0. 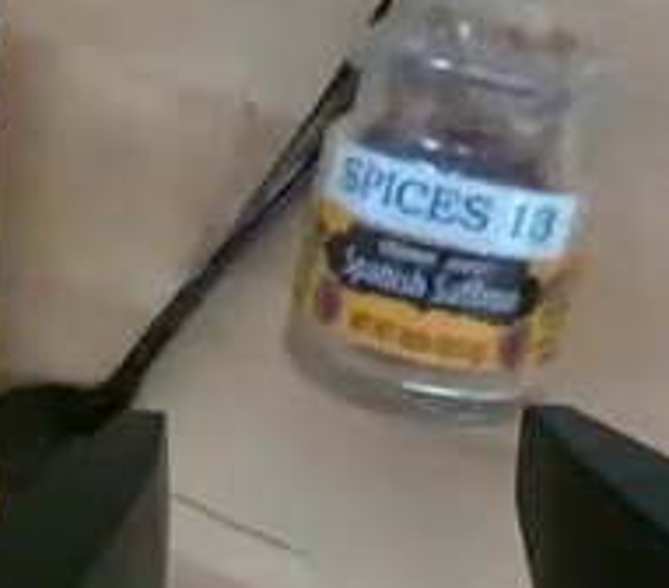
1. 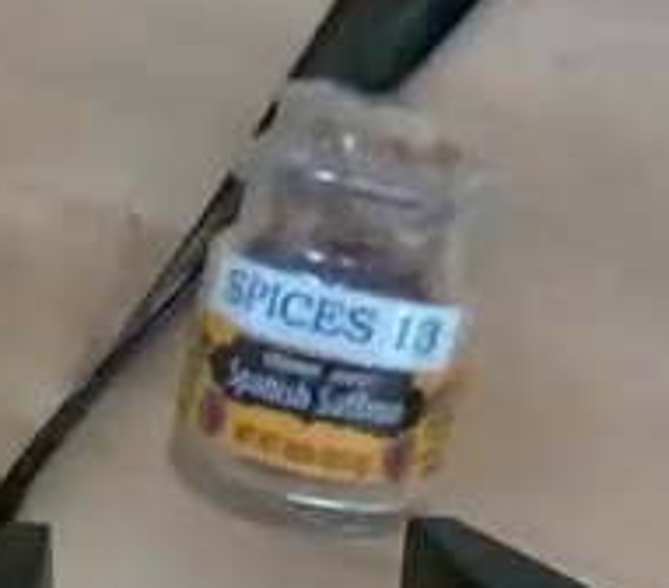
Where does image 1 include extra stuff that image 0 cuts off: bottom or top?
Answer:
Top.
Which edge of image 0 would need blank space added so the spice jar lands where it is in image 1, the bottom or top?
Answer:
Top.
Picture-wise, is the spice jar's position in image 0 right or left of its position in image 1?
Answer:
Right.
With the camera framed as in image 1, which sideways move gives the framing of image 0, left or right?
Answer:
Left.
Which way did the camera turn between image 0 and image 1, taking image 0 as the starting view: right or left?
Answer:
Right.
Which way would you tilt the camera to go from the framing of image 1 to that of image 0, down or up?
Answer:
Down.
